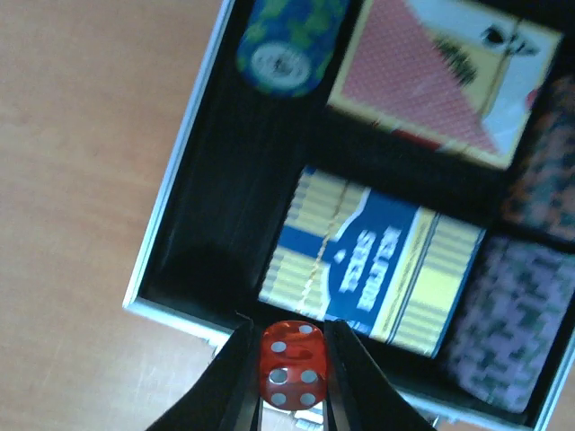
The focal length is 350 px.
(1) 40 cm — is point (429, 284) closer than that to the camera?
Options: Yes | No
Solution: Yes
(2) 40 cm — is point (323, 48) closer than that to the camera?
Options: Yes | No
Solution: Yes
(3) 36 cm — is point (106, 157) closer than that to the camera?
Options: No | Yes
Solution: Yes
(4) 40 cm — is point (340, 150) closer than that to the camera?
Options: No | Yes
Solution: Yes
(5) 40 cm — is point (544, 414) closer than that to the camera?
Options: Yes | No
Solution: Yes
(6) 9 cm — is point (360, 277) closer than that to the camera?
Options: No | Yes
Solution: No
